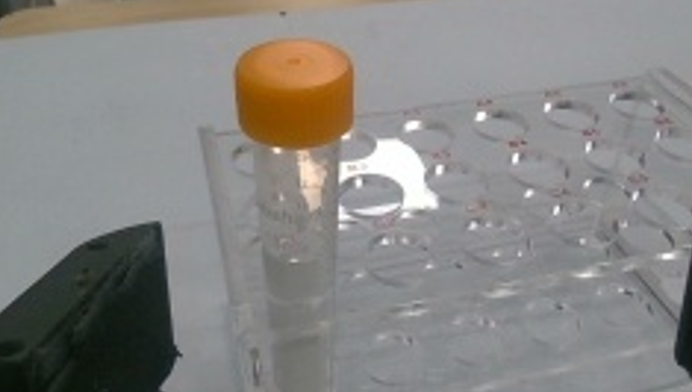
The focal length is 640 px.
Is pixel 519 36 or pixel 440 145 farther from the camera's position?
pixel 519 36

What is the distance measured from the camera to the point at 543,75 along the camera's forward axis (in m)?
0.369

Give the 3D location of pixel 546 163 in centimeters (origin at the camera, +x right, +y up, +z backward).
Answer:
(5.7, 0.9, -18.1)

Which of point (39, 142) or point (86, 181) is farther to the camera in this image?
point (39, 142)

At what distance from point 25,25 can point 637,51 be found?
1.375 ft

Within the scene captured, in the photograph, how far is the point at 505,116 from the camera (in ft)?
0.655

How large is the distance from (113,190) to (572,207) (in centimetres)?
20.1

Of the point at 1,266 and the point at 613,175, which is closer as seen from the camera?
the point at 613,175

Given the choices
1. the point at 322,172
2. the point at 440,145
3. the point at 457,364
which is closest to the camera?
the point at 322,172

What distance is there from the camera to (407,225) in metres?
0.157

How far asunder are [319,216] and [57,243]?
174 millimetres

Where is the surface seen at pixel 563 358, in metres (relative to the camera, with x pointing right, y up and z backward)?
(0.060, -0.044, -0.170)

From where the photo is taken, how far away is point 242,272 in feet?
0.467

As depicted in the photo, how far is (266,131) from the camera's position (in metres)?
0.111

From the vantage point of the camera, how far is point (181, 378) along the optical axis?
205mm

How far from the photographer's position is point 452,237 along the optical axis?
15.5 centimetres

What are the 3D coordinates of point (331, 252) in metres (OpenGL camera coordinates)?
(-0.003, -0.012, -0.133)

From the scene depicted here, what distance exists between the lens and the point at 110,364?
0.247ft

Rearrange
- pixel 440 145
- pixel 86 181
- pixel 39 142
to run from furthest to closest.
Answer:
1. pixel 39 142
2. pixel 86 181
3. pixel 440 145

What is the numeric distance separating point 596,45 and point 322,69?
33.4cm

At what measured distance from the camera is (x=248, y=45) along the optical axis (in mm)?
397

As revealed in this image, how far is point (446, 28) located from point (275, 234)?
32.2cm

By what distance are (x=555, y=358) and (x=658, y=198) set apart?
0.050 meters
